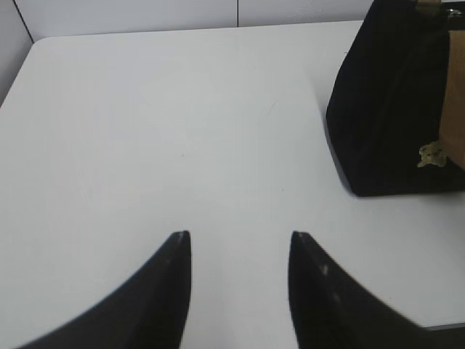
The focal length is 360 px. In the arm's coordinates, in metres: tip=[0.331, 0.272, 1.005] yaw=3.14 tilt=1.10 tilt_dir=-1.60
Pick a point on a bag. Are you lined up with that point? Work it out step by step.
Bag: pixel (385, 109)
Going straight down, the gripper lands: below the image
Offset right in the image ≈ 0.133 m
Offset up in the image ≈ 0.192 m
Image right, in the arm's axes = (cos(yaw), sin(yaw)) = (cos(3.14), sin(3.14)) = (-1.000, 0.002)
Image up, in the arm's axes = (-sin(yaw), cos(yaw)) = (-0.002, -1.000)
Move = offset right · image right + offset up · image up = 0.133 · (-1.000, 0.002) + 0.192 · (-0.002, -1.000) = (-0.133, -0.192) m
Goal = tip + move = (0.331, 0.272) + (-0.133, -0.192) = (0.198, 0.080) m
Distance to move = √((-0.133)² + (-0.192)²) = 0.234 m
Lined up (within 0.02 m)? 0.234 ≥ 0.02, so no
